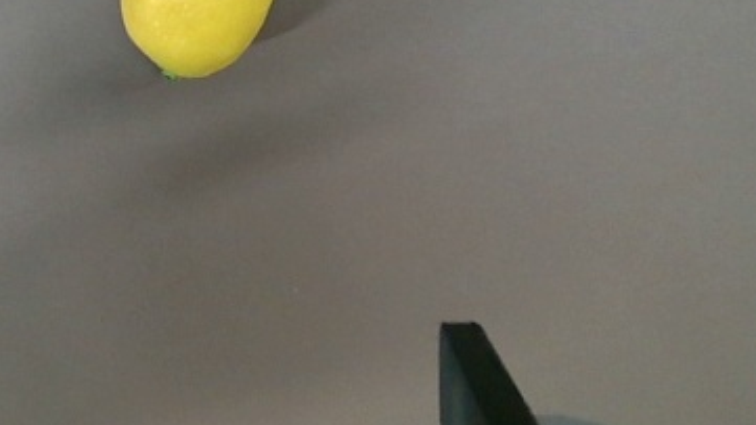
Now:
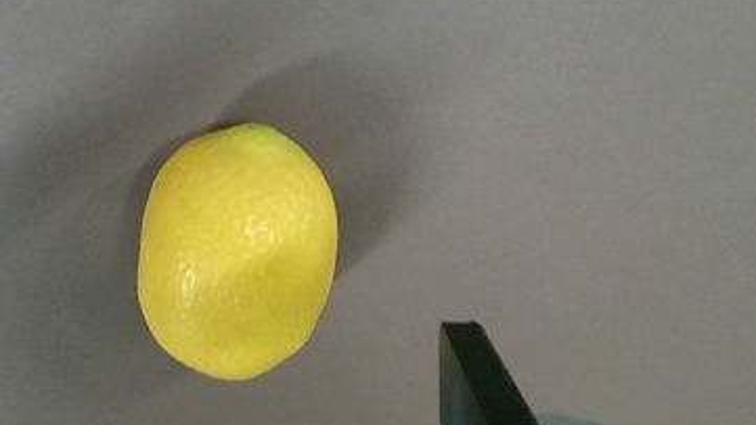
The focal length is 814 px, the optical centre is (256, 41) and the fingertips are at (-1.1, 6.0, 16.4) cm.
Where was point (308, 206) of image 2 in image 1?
out of view
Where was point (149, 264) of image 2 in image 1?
out of view
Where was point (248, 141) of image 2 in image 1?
out of view
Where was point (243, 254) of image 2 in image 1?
out of view
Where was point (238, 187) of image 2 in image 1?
out of view
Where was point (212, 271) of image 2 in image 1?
out of view
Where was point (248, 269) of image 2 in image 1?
out of view
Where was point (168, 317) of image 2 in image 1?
[137, 6]
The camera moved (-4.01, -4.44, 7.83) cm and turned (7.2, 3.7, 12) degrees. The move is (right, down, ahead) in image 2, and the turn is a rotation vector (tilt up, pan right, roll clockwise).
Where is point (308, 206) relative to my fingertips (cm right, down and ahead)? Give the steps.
In image 1: out of view, so can't triangulate
Estimated depth ~ 24.7 cm
Right of the camera = (x - centre x) * depth / focal length = (308 - 256) * 24.7 / 814 = 1.6 cm
Down from the camera = (y - centre y) * depth / focal length = (206 - 41) * 24.7 / 814 = 5.0 cm
Offset = (right, down, depth) - fingertips = (1.6, 5.0, 24.7) - (-1.1, 6.0, 16.4) = (2.7, -1.0, 8.3) cm
Would closing now pinch that exact spot? no
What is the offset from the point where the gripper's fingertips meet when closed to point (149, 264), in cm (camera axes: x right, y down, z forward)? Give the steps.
In image 1: out of view, so can't triangulate
Estimated depth ~ 25.0 cm
Right of the camera = (x - centre x) * depth / focal length = (149 - 256) * 25.0 / 814 = -3.3 cm
Down from the camera = (y - centre y) * depth / focal length = (264 - 41) * 25.0 / 814 = 6.8 cm
Offset = (right, down, depth) - fingertips = (-3.3, 6.8, 25.0) - (-1.1, 6.0, 16.4) = (-2.2, 0.8, 8.6) cm
Would closing now pinch that exact spot? no
